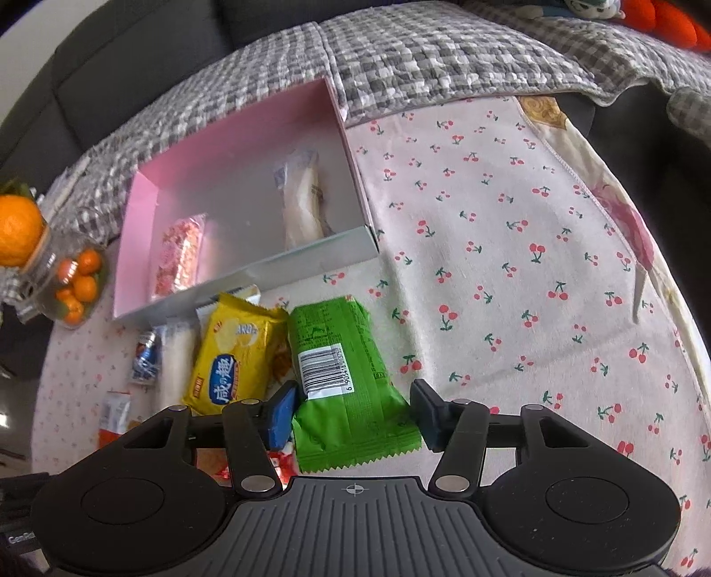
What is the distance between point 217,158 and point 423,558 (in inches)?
15.83

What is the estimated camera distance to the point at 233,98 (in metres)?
0.354

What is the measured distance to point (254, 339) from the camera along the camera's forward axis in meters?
0.205

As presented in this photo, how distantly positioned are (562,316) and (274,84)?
401 millimetres

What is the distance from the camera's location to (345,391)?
12.6 cm

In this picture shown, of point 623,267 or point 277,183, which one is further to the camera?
point 277,183

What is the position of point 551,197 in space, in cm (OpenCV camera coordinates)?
(16.6, -9.3, 23.7)

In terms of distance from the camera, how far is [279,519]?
0.155 ft

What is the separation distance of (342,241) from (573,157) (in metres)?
0.246

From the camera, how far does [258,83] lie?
358mm

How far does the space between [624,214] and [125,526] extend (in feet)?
1.112

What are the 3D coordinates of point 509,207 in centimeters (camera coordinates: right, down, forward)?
(12.7, -8.1, 24.4)

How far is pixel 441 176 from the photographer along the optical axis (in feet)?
0.920

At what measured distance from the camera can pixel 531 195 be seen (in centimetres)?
24.3

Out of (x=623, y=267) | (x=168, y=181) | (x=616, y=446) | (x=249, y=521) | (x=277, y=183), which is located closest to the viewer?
(x=249, y=521)

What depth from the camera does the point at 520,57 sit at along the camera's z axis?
0.934 feet

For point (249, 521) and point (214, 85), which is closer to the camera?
point (249, 521)

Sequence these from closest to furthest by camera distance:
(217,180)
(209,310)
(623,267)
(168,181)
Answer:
(623,267) → (209,310) → (217,180) → (168,181)

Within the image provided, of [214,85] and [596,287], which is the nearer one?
[596,287]

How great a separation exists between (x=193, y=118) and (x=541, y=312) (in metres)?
0.457

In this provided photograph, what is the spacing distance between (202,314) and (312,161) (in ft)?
0.537

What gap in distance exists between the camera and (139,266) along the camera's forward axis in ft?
0.993

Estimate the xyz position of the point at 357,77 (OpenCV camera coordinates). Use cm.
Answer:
(0.2, -26.6, 31.9)
